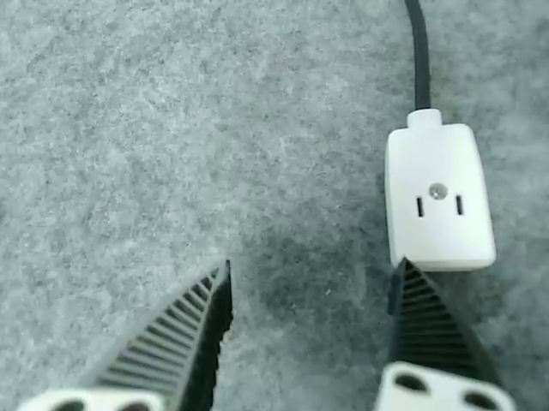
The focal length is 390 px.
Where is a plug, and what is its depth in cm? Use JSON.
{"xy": [439, 222], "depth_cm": 12.1}
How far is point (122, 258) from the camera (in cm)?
15.7
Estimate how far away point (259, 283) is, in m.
0.14
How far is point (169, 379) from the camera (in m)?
0.08
